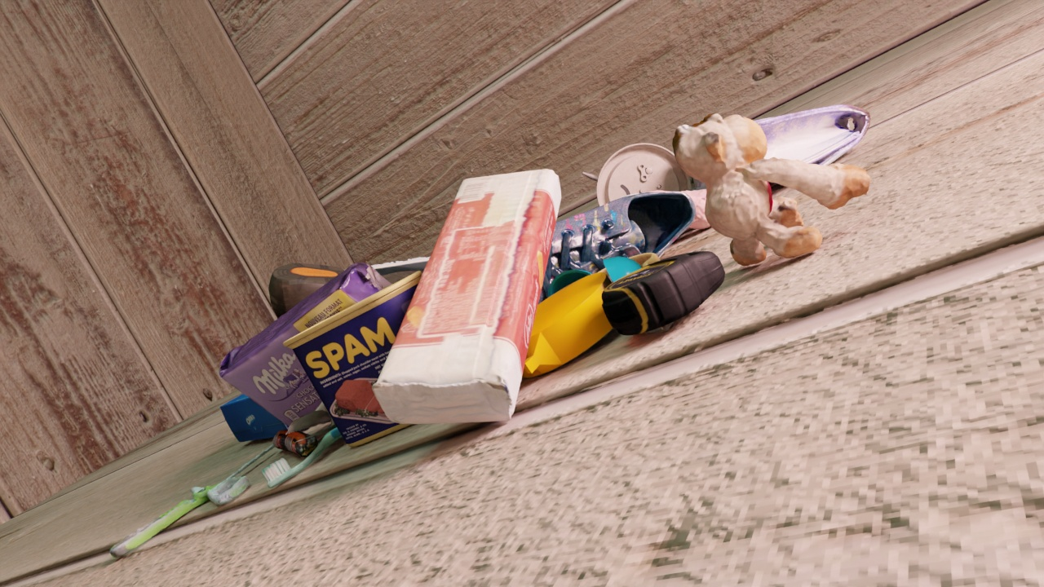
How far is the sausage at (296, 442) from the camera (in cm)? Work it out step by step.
Edge pixels: (275, 435), (314, 449)
Real size parallel to the image plane: about 3.7 cm
Size in pixels = sqrt((314 - 275)^2 + (449 - 435)^2) = 41 px
Focal length: about 750 px
Depth = focal length * real size / size in pixels = 750 * 3.7 / 41 = 67.7 cm
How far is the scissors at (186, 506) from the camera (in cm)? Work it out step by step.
Edge pixels: (110, 553), (275, 447)
Real size parallel to the image plane: about 17.3 cm
Size in pixels = sqrt((275 - 110)^2 + (553 - 447)^2) = 196 px
Depth = focal length * real size / size in pixels = 750 * 17.3 / 196 = 66.2 cm
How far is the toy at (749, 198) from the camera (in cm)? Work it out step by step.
Edge pixels: (685, 172), (867, 172)
Real size parallel to the image plane: about 11.0 cm
Size in pixels = 867 - 685 = 182 px
Depth = focal length * real size / size in pixels = 750 * 11.0 / 182 = 45.3 cm
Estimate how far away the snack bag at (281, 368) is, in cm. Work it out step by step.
Edge pixels: (238, 390), (389, 282)
Real size parallel to the image plane: about 16.2 cm
Size in pixels = sqrt((389 - 238)^2 + (390 - 282)^2) = 186 px
Depth = focal length * real size / size in pixels = 750 * 16.2 / 186 = 65.3 cm
